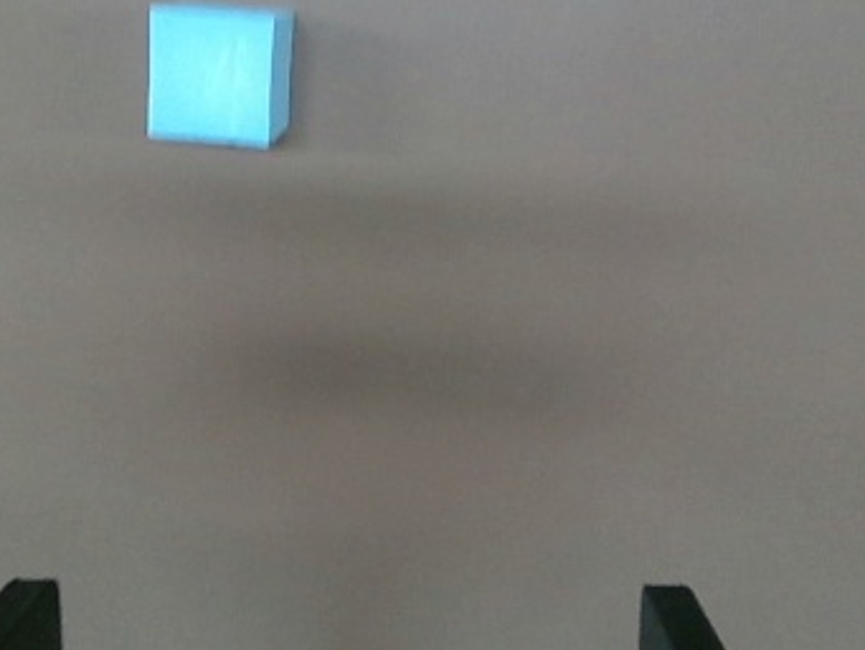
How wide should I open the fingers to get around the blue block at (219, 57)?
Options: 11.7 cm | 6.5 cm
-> 6.5 cm
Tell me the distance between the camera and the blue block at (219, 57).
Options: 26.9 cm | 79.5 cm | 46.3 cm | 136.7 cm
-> 46.3 cm
